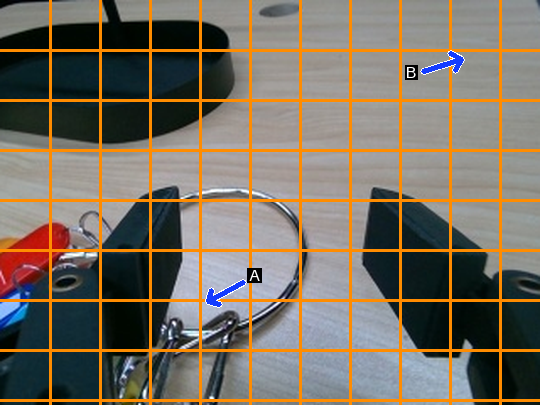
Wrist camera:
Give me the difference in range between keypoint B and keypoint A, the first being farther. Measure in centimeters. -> 13.7
